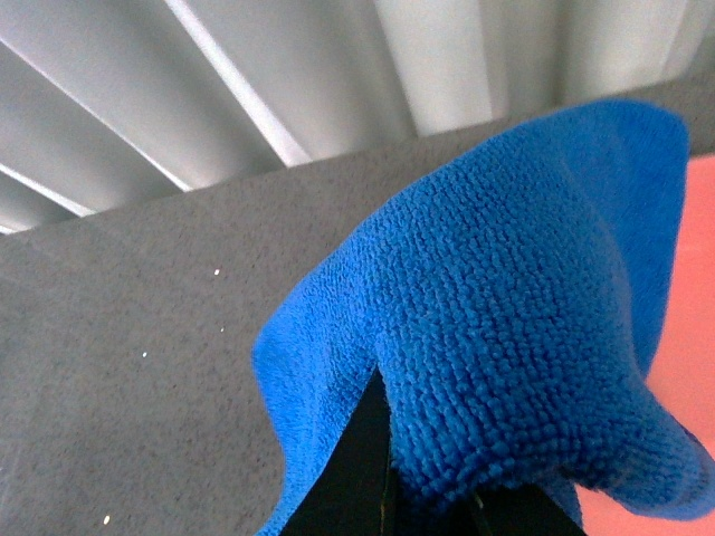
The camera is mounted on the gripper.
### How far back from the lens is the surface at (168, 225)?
524 mm

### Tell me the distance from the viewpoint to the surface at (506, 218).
85 mm

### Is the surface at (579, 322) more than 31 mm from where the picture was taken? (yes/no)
Yes

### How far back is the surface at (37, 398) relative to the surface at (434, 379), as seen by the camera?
416 mm

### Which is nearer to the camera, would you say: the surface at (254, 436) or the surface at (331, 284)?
The surface at (331, 284)

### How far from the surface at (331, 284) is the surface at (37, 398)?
526 mm

